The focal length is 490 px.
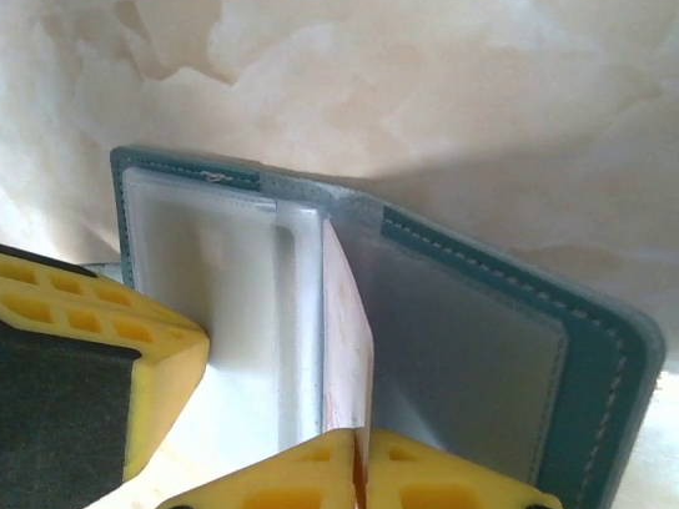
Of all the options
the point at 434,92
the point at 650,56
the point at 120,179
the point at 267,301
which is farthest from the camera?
the point at 120,179

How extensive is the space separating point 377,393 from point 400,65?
78 mm

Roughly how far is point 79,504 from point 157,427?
0.90 inches

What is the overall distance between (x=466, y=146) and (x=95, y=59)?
0.12 meters

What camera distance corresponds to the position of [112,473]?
0.382ft

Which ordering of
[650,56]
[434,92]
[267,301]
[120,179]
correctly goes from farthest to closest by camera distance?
[120,179], [267,301], [434,92], [650,56]

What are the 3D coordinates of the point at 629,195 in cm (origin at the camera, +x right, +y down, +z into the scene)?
(5.2, -1.1, 8.6)

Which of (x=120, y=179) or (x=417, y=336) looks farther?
(x=120, y=179)

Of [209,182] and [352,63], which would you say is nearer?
[352,63]

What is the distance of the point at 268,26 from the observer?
11.6cm

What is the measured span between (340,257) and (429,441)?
0.172ft

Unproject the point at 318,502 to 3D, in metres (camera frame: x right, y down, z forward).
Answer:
(-0.003, 0.035, 0.068)

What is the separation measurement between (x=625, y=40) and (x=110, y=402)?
0.403 feet

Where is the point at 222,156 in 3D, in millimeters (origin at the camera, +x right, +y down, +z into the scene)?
(-32, -27, 136)

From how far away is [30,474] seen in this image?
103 mm

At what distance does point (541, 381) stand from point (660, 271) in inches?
1.27

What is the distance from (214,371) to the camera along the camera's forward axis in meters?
0.15

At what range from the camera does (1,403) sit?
0.308 ft

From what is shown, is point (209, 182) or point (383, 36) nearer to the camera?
point (383, 36)

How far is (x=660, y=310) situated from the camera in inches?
3.50

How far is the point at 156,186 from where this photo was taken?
14.4cm

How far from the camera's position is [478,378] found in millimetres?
109

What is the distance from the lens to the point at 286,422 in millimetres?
139
